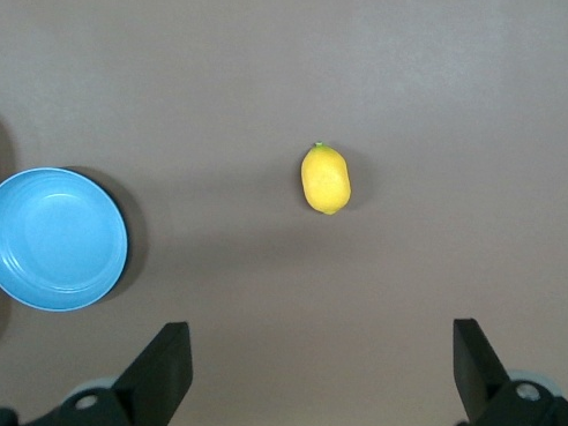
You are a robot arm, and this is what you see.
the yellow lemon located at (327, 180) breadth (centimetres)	6.1
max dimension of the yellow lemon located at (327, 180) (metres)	0.093
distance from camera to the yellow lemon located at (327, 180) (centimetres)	55.3
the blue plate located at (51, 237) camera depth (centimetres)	61.0
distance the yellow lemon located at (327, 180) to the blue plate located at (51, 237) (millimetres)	396
